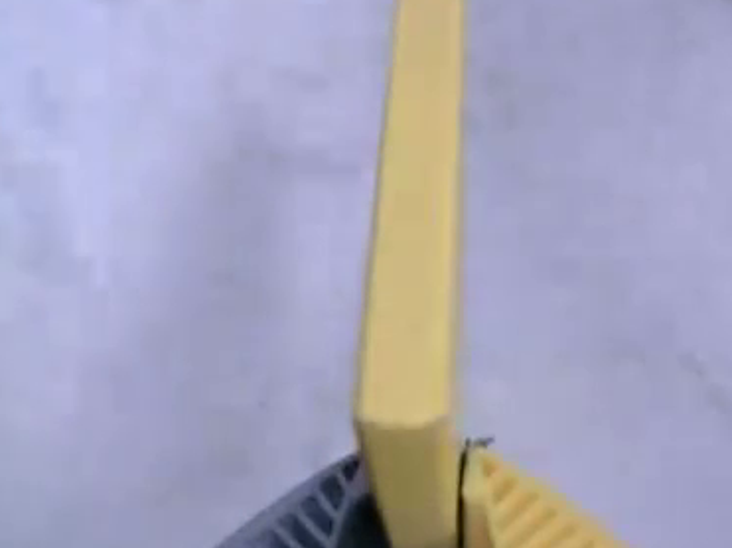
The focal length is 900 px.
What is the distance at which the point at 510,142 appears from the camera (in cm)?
16.8

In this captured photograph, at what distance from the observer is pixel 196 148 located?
0.176m

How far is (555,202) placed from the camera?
16.8 cm

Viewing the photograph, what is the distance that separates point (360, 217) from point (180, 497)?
2.73 inches

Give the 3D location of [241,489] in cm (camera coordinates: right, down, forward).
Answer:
(-2.5, 4.4, 18.5)

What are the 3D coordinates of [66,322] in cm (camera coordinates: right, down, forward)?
(-6.0, 1.0, 18.4)

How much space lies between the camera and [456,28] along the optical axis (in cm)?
11.0

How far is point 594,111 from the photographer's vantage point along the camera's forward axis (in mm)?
165

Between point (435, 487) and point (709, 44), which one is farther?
point (709, 44)

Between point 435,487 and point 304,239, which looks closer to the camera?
point 435,487

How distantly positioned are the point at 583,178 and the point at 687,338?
0.121ft

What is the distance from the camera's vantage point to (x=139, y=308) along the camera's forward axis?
0.182 metres

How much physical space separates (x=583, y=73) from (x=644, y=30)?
0.043 ft

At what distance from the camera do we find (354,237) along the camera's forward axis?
174mm

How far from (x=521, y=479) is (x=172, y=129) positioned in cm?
9.9

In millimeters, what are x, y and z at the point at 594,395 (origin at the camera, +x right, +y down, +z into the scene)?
(45, 24, 172)

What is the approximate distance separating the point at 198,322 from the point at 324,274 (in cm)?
2.7

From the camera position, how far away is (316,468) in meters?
0.181

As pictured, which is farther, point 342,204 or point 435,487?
point 342,204

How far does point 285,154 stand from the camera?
174mm
